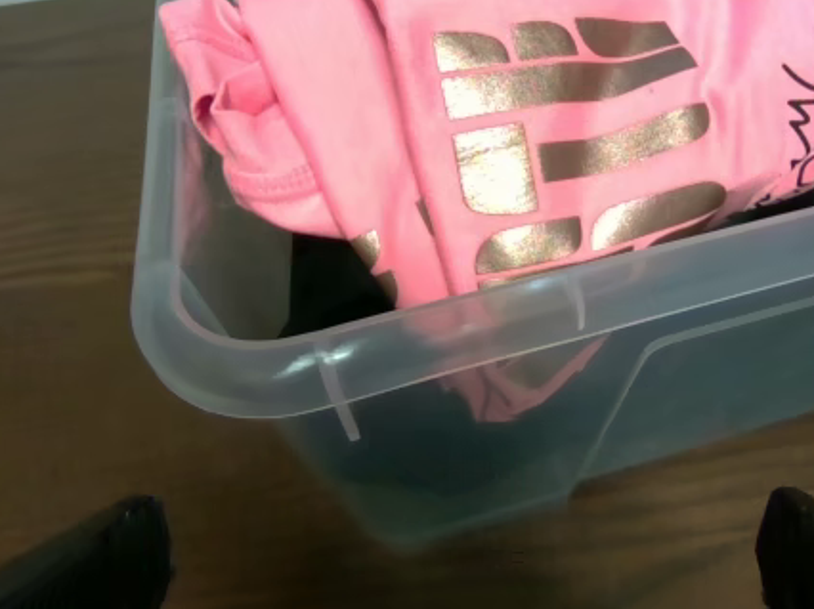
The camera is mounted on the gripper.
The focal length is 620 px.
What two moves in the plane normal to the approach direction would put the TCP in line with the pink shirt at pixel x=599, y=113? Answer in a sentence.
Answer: Move the gripper 1.4 inches to the right and 2.0 inches up.
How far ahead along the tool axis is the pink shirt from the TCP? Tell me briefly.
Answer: Close to 2.9 inches.
